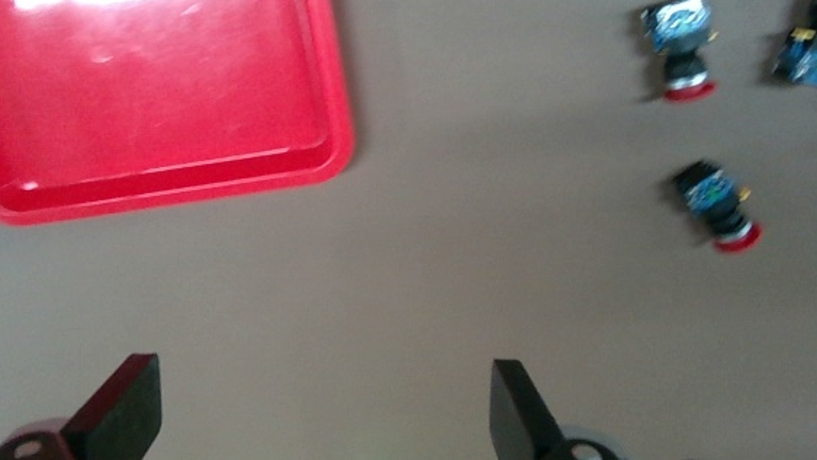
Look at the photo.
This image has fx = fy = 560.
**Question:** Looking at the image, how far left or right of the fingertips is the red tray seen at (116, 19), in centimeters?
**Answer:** left: 18.9 centimeters

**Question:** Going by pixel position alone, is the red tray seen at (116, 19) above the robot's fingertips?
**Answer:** yes

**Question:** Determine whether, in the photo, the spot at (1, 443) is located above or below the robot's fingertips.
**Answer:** below

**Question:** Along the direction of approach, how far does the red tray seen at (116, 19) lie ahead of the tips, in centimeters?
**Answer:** 30.5 centimeters

